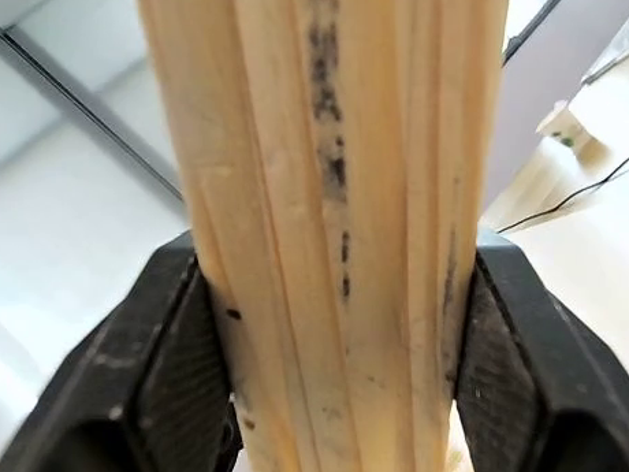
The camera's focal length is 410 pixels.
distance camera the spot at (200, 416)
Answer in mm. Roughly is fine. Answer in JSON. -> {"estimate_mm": 71}
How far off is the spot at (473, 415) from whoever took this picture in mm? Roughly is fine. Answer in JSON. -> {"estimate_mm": 73}
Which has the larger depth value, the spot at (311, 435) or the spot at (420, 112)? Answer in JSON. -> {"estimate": "spot at (311, 435)"}
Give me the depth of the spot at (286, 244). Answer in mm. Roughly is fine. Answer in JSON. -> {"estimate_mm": 63}
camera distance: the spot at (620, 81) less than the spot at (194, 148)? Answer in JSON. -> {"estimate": false}
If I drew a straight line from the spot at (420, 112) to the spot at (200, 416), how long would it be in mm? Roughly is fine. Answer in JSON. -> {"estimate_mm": 59}
